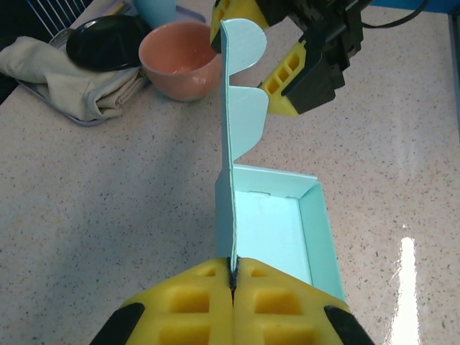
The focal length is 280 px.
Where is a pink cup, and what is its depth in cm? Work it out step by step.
Pixel: (181, 64)
Opposite edges: (167, 23), (195, 99)
Apparent size = sqrt((195 - 167)^2 + (99 - 23)^2) = 81 px
Real size ≈ 12.0 cm
Distance from the camera = focal length * real size / apparent size = 280 * 12.0 / 81 = 41.5 cm
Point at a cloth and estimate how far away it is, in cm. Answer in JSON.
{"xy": [87, 95], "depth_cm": 39.9}
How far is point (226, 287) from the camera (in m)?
0.070
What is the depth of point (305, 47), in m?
0.194
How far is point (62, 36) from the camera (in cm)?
50.6
